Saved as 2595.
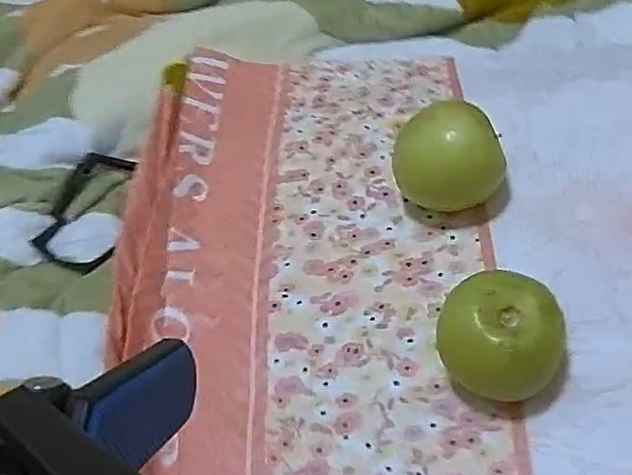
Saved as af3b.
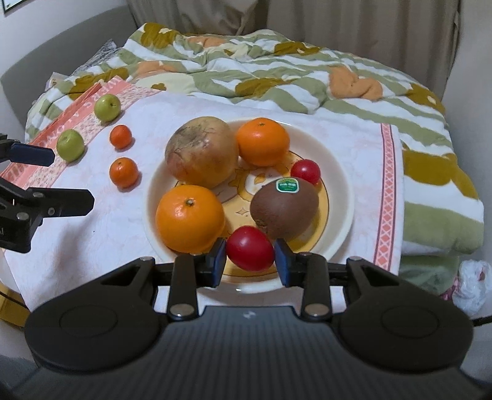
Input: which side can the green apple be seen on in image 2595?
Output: right
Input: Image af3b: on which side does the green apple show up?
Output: left
